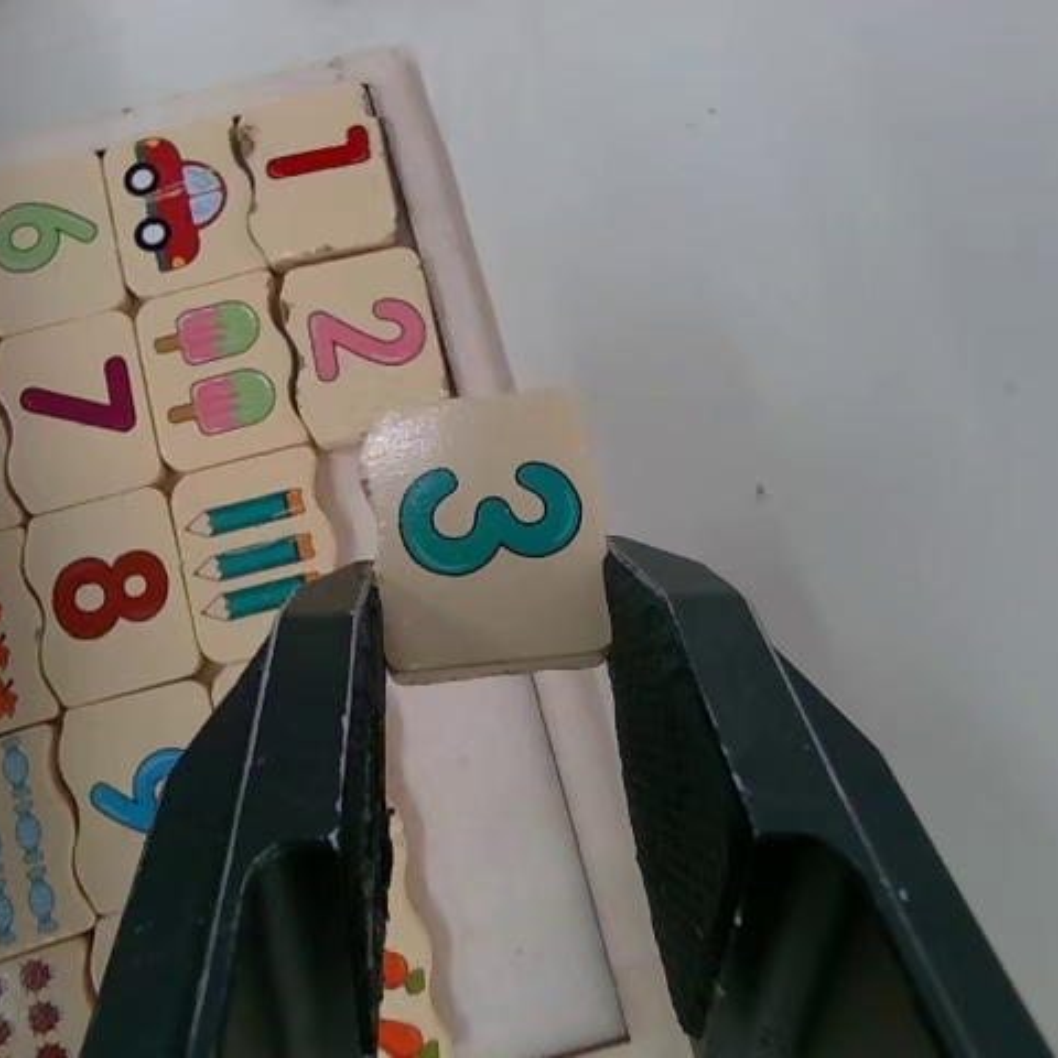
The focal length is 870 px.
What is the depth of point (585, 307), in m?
0.167
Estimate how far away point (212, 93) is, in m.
0.177
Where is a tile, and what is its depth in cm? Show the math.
Location: (479, 486)
Edge pixels: (470, 400), (504, 671)
Apparent size = √((504 - 470)² + (671 - 400)²) = 273 px
Physical size ≈ 3.3 cm
Distance = focal length · physical size / apparent size = 870 · 3.3 / 273 = 10.5 cm
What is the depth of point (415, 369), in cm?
16.4
